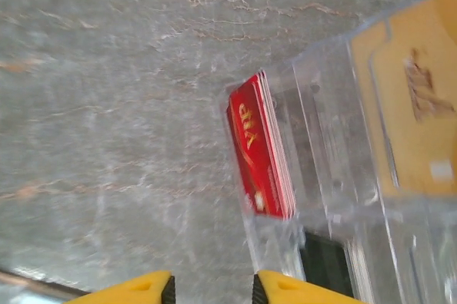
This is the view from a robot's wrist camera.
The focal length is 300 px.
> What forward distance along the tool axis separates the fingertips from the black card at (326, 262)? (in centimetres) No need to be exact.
6 centimetres
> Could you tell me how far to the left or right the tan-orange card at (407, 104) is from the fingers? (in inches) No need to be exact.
Right by 4 inches
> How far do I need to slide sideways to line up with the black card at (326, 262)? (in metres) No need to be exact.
Right by 0.06 metres
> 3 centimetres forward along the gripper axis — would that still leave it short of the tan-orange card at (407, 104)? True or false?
True
